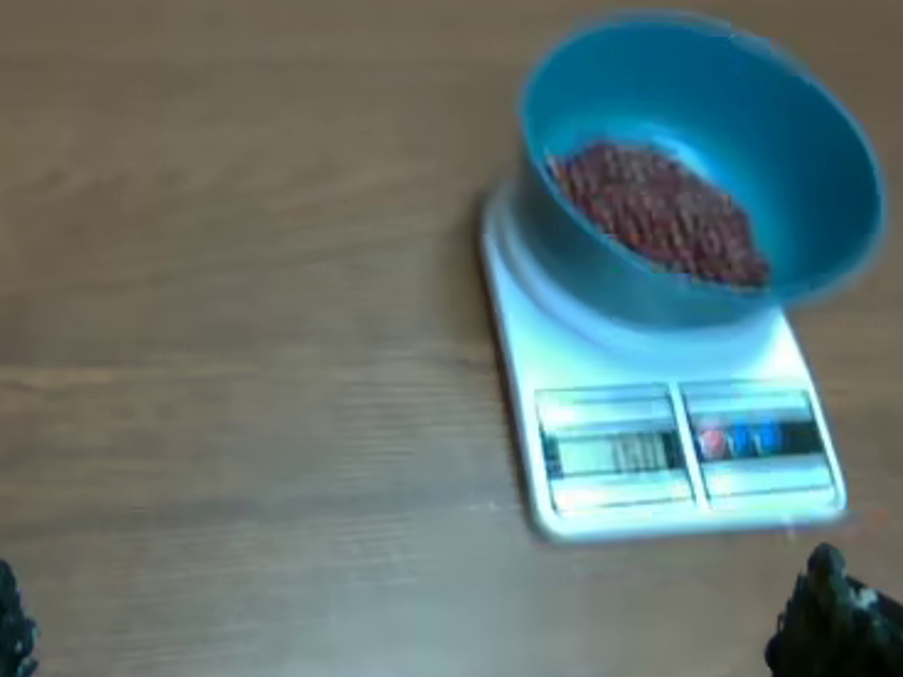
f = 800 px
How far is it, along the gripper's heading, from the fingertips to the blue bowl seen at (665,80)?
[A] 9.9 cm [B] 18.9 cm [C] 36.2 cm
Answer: C
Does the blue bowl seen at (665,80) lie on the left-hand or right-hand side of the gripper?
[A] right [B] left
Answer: A
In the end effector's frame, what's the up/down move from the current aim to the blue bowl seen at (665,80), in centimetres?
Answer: Up: 0.4 cm.
